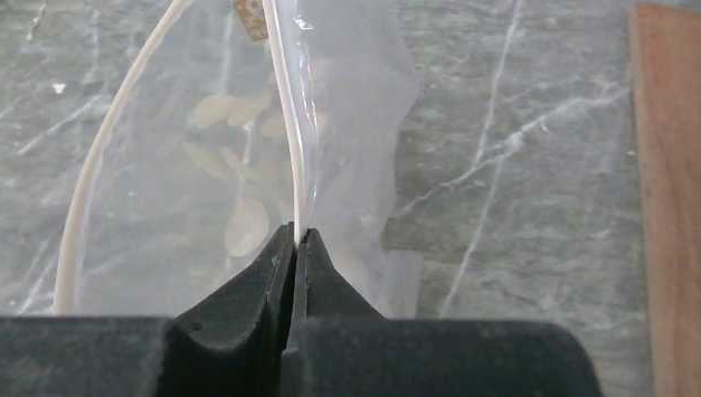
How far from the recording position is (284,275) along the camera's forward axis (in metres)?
0.10

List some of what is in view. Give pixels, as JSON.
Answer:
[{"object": "thin whitish press-seal strip", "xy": [117, 103]}]

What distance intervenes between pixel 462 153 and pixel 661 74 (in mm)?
205

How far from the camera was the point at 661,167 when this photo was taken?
424 millimetres

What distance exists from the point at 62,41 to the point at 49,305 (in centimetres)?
24.5

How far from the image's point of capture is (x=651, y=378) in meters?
0.38

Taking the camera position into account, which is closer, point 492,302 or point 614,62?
point 492,302

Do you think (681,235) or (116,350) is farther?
(681,235)

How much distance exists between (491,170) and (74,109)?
1.208 feet

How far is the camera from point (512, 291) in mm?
389

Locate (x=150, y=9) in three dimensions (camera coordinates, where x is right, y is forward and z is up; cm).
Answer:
(-19.5, 45.0, 18.4)

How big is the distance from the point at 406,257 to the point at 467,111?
148 millimetres

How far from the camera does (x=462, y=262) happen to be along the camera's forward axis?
39.3 centimetres

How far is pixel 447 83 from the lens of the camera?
0.45 meters

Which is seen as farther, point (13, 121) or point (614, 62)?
point (614, 62)

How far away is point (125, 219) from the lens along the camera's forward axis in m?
0.25

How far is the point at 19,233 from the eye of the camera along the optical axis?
14.48 inches

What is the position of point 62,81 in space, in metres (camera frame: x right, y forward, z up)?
(-0.262, 0.416, 0.106)
